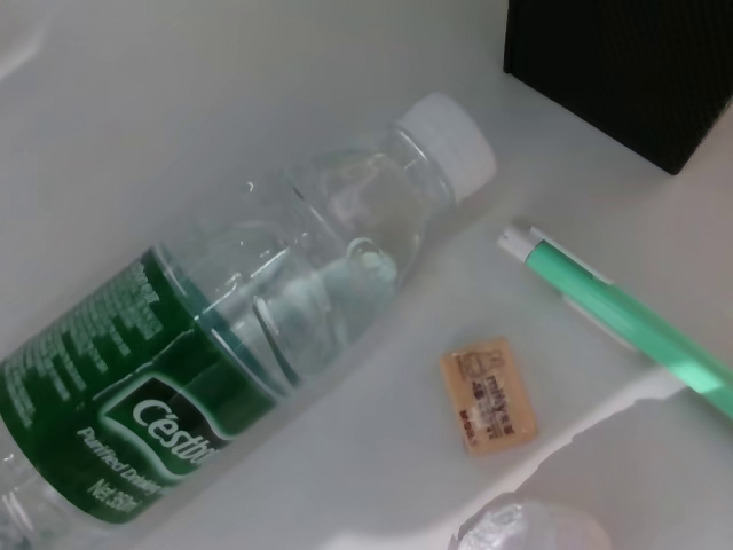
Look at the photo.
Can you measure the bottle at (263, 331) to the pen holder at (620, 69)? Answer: Roughly 13.1 cm in a straight line.
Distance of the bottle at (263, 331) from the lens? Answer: 19.5 cm.
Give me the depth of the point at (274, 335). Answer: Around 19.6 cm.
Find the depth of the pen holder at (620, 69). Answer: Roughly 21.0 cm.
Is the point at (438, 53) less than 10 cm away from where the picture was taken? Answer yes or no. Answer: No
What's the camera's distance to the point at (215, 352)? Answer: 18.6 cm from the camera.
